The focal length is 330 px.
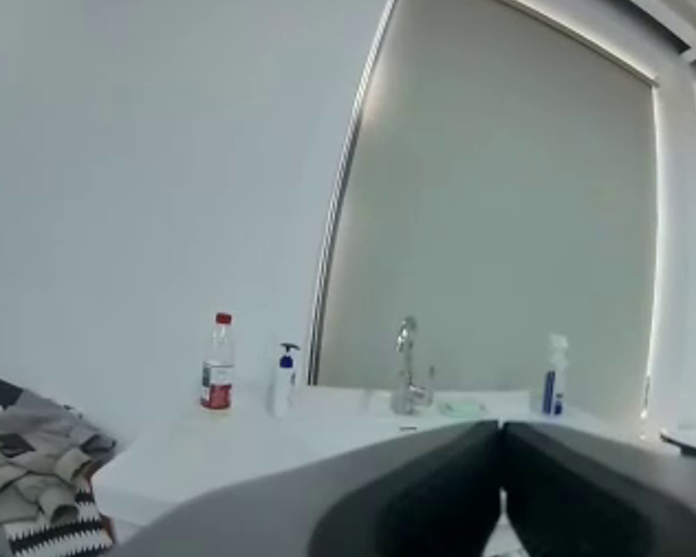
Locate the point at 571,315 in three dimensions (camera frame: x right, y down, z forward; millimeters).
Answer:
(887, 172, 1138)

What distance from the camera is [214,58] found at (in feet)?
3.105

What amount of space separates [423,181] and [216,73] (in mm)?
742

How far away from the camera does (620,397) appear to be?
45.35 inches

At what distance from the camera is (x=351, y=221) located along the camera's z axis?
1117mm

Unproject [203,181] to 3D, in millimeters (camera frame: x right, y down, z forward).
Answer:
(-398, -249, 927)

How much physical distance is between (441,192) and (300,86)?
0.576 meters

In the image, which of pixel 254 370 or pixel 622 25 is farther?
pixel 622 25

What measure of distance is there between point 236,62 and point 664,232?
2.019 metres

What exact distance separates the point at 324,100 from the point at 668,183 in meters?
1.757

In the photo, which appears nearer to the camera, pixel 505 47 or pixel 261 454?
pixel 261 454

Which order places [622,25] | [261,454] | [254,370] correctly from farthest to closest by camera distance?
1. [622,25]
2. [254,370]
3. [261,454]

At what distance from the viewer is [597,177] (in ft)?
3.830

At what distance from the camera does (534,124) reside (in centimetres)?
115.9

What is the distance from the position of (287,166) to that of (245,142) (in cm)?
13.8

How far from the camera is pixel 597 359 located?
3.750 ft

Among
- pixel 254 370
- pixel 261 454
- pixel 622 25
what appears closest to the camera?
pixel 261 454

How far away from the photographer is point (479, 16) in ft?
3.842

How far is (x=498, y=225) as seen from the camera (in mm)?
1131

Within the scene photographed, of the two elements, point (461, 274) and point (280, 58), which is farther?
point (461, 274)

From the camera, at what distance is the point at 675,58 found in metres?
1.080

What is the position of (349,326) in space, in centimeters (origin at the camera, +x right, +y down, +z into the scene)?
(0.1, 15.5, 110.6)

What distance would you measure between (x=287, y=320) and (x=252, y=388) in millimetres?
193
